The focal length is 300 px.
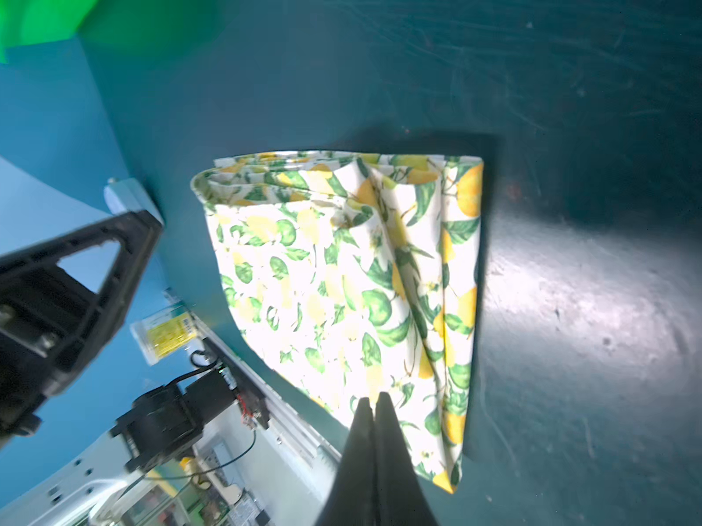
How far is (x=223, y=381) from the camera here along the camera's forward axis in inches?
19.83

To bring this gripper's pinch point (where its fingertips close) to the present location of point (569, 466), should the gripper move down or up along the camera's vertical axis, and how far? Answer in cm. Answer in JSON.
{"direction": "down", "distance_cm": 4.1}

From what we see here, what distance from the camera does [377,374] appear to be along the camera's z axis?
0.160m

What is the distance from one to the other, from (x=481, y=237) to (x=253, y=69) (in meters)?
0.177

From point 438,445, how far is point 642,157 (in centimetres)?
15.5

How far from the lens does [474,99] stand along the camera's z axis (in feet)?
0.361

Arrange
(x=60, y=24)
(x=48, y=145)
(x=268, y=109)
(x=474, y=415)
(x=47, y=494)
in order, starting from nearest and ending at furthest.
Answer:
(x=474, y=415)
(x=268, y=109)
(x=47, y=494)
(x=60, y=24)
(x=48, y=145)

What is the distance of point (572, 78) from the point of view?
8.8 cm

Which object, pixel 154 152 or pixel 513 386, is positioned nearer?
pixel 513 386

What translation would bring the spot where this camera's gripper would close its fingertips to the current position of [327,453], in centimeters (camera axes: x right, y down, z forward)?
(-3.0, 15.3, 24.5)

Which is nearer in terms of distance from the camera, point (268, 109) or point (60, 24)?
point (268, 109)

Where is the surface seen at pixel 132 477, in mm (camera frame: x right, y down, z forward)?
(-265, 243, 380)

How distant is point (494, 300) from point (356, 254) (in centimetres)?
6.7

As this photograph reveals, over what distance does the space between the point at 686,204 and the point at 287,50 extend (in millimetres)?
188

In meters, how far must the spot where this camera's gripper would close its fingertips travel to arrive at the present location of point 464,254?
0.074

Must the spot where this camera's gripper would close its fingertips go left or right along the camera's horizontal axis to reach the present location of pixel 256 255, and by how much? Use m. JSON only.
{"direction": "left", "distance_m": 0.074}

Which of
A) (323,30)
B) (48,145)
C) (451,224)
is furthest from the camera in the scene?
(48,145)

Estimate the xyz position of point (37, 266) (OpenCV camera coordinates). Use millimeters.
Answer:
(-156, 2, 155)

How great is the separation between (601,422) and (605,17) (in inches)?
5.40

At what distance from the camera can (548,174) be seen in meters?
0.102

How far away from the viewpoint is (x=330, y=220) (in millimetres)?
152

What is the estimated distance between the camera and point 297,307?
8.25 inches

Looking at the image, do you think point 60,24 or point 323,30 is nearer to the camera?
point 323,30

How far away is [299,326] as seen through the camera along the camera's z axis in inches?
8.43

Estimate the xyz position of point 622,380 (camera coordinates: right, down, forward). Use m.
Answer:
(0.103, 0.042, 0.108)

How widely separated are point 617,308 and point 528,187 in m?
0.051

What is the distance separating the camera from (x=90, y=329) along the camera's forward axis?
162 millimetres
